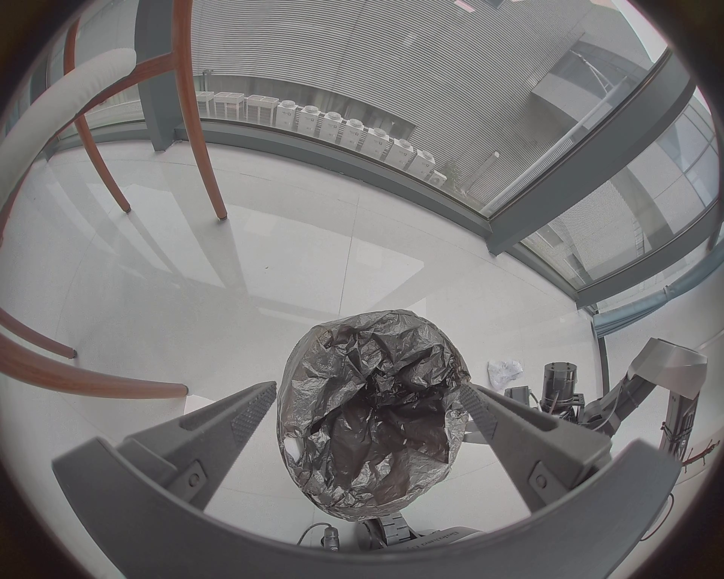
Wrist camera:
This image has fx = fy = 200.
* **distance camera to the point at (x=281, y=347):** 37 cm
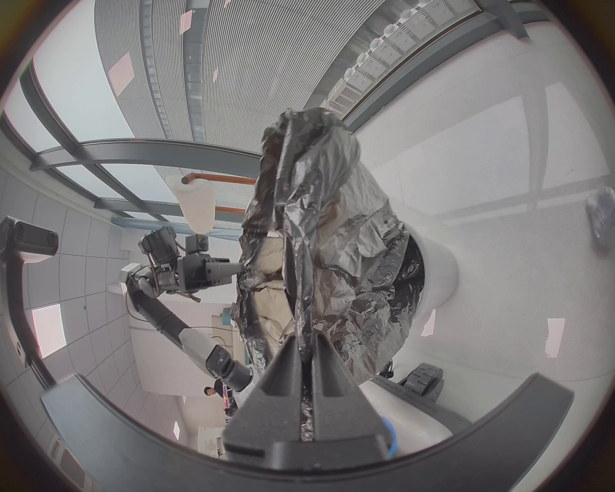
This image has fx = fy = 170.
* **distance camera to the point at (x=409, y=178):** 46 cm
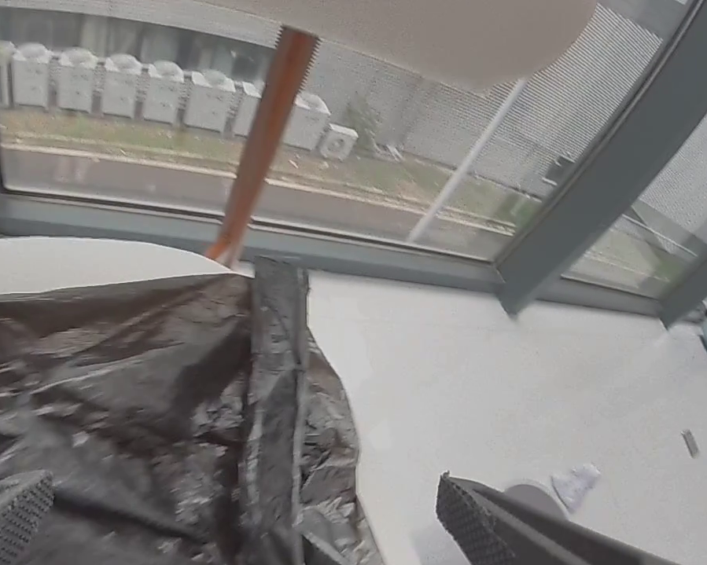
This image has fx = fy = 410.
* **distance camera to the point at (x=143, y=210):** 74 cm
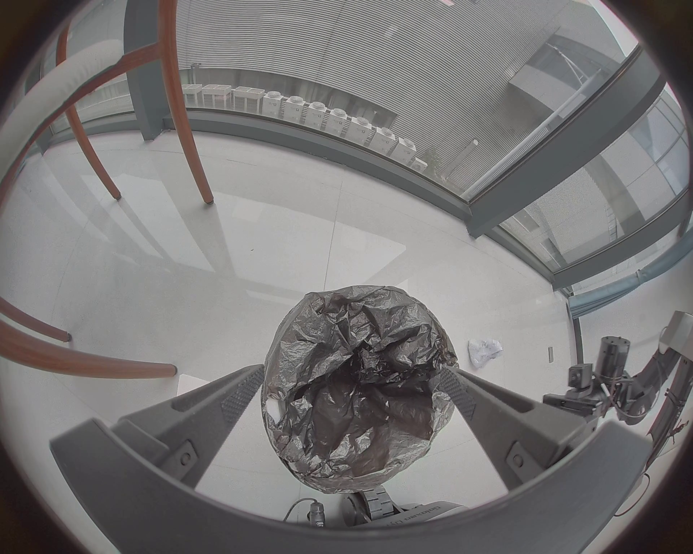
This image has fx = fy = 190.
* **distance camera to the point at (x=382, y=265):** 52 cm
